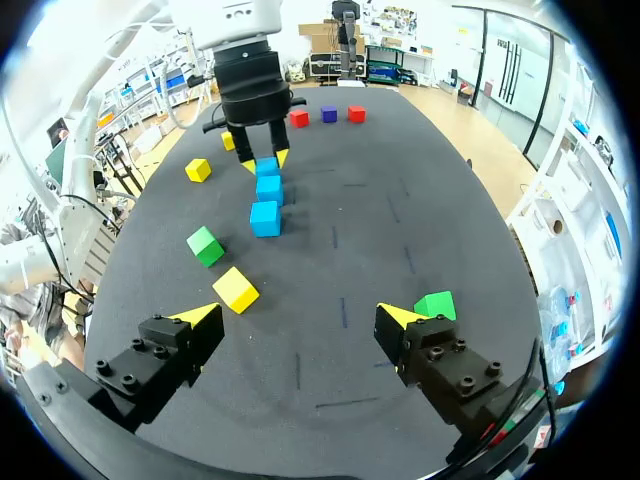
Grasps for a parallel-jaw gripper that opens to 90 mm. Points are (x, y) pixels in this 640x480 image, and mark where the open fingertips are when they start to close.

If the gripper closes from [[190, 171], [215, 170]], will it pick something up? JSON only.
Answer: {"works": true}

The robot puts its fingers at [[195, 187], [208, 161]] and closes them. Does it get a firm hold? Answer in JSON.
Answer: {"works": true}

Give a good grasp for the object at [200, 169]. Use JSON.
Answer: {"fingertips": [[185, 173], [206, 183]]}

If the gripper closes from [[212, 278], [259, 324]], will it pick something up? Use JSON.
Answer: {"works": true}

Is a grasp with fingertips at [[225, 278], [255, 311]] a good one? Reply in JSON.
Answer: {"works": true}

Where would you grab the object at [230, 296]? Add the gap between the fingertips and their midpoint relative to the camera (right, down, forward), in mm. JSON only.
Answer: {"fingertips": [[233, 330], [256, 263]], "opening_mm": 76, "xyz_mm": [-62, 64, 202]}

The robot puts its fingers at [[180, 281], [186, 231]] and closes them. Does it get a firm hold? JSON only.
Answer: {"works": false, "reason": "misses"}

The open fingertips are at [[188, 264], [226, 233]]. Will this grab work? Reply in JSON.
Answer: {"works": true}

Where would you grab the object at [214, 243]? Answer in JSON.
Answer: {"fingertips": [[193, 263], [224, 237]]}

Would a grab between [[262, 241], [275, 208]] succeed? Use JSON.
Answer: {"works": true}

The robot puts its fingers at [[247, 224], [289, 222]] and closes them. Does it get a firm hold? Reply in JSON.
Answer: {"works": true}

